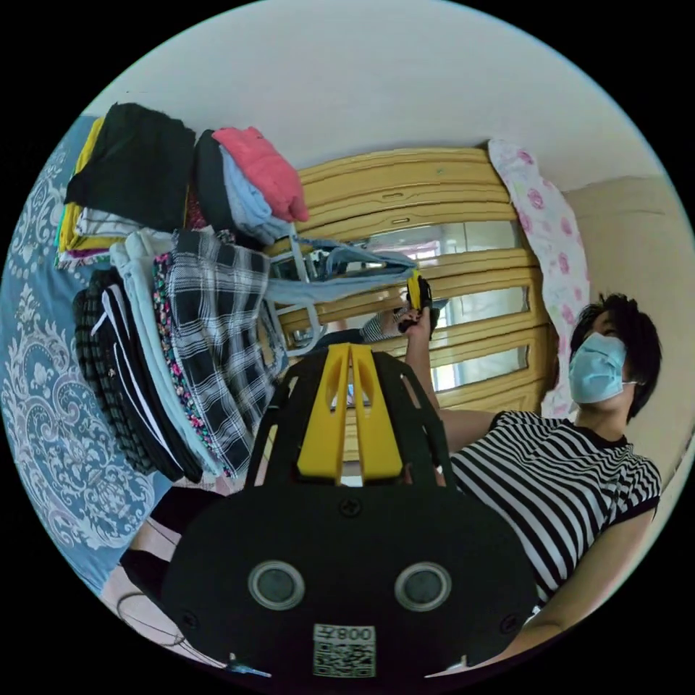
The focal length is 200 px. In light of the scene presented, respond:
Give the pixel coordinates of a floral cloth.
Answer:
(554, 239)

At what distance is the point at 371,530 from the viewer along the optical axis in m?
0.042

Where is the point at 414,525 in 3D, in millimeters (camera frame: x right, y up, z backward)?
(17, -46, -42)

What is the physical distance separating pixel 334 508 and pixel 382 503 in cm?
1.3

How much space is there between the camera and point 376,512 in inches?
1.80

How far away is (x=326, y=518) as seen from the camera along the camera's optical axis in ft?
0.145

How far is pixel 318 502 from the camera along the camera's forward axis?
48 millimetres

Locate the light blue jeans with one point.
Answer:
(340, 284)

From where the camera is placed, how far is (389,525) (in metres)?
0.043

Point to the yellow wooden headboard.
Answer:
[434,210]

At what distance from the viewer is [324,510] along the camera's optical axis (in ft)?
0.151

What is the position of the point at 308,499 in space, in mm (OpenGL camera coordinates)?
(-12, -41, -48)

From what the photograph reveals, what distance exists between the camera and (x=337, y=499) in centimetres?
4.9

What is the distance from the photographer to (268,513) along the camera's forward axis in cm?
4.4

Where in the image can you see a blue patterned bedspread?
(43, 405)
